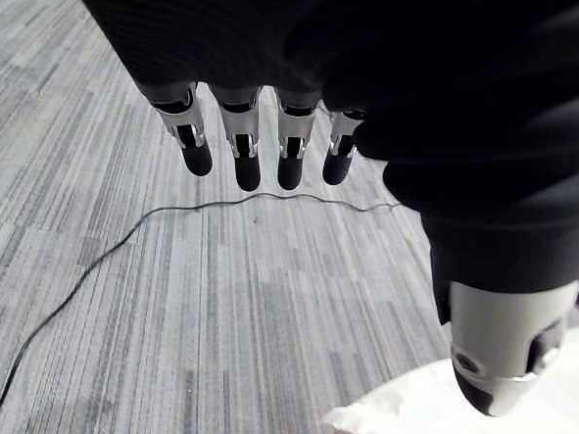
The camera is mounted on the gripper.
The range from the camera to the point at (x=241, y=320) is 67 centimeters.
Comparing the point at (x=59, y=381) and the point at (x=202, y=260), the smaller distance from the camera belongs to the point at (x=59, y=381).
Of the point at (x=155, y=98) and the point at (x=330, y=180), the camera is farther from the point at (x=330, y=180).
The estimated depth of the point at (x=285, y=134) from the camera is 15 centimeters.
